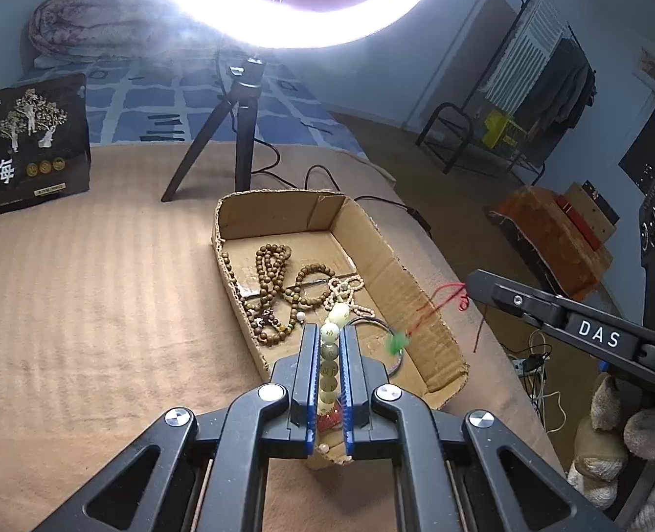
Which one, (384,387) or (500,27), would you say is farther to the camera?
(500,27)

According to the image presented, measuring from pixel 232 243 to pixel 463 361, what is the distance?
0.865ft

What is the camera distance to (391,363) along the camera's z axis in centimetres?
28.9

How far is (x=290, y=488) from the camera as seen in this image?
0.19 meters

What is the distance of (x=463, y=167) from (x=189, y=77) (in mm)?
1840

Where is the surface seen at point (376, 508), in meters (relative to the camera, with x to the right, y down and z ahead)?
(0.042, 0.209, 0.194)

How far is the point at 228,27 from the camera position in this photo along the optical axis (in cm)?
18.8

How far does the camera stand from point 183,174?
315 millimetres

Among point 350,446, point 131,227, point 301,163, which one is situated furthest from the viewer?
point 301,163

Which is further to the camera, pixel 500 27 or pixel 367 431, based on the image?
pixel 500 27

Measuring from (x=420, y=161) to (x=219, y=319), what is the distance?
1669 millimetres

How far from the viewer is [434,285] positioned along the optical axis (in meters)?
0.41

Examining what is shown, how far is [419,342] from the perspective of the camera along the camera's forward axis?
296 millimetres

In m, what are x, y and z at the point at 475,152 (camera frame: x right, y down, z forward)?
(1.236, -0.942, 2.174)

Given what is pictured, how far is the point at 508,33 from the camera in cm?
108.4

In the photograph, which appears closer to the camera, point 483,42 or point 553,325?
point 553,325

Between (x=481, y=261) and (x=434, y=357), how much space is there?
1065 mm

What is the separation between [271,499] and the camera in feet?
0.58

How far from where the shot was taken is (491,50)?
5.011 feet

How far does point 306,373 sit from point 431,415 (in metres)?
0.04

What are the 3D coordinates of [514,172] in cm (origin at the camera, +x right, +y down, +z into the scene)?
(196.0, -95.9, 260.1)

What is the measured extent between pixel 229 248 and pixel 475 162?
2.36 metres

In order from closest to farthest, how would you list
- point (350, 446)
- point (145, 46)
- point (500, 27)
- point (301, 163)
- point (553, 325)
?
point (350, 446) < point (553, 325) < point (301, 163) < point (145, 46) < point (500, 27)
